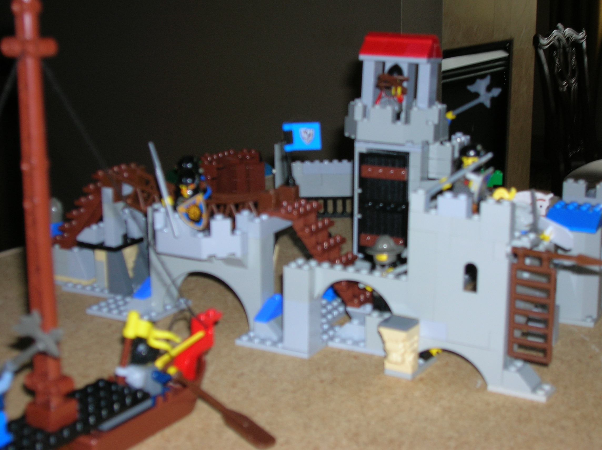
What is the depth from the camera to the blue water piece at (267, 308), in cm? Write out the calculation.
Edge pixels: (280, 293), (260, 322)
Physical size across the line of sight ≈ 2.1 cm
Apparent size = √((280 − 260)² + (322 − 293)²) = 35 px
Focal length ≈ 1010 px
Depth = focal length × physical size / apparent size = 1010 × 2.1 / 35 = 60.6 cm
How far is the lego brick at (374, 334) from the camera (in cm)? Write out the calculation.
Edge pixels: (379, 311), (372, 354)
Physical size across the line of sight ≈ 2.5 cm
Apparent size = √((379 − 372)² + (354 − 311)²) = 44 px
Depth = focal length × physical size / apparent size = 1010 × 2.5 / 44 = 57.4 cm
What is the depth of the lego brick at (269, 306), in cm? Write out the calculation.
Edge pixels: (281, 294), (261, 322)
Physical size across the line of sight ≈ 2.1 cm
Apparent size = √((281 − 261)² + (322 − 294)²) = 34 px
Depth = focal length × physical size / apparent size = 1010 × 2.1 / 34 = 62.4 cm
